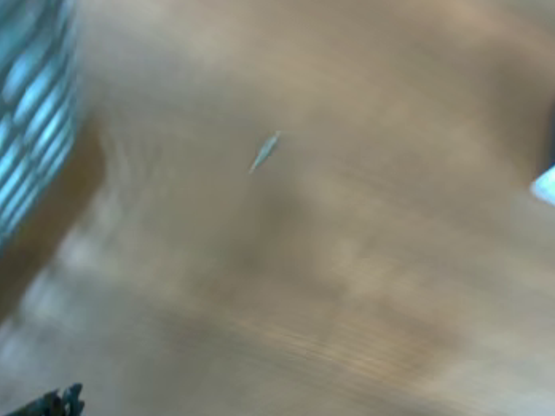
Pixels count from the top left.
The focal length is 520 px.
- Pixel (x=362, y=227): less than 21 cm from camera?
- no
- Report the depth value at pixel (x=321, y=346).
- It's about 36.7 cm away.
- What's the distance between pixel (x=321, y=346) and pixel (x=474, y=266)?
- Around 14.7 cm, point to point.
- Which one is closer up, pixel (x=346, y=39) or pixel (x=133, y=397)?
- Pixel (x=133, y=397) is closer to the camera.
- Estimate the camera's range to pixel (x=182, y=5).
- Approximately 42.2 cm.
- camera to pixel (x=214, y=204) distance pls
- Looks like 38.2 cm.
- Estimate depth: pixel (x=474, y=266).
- I'd estimate 41.0 cm.
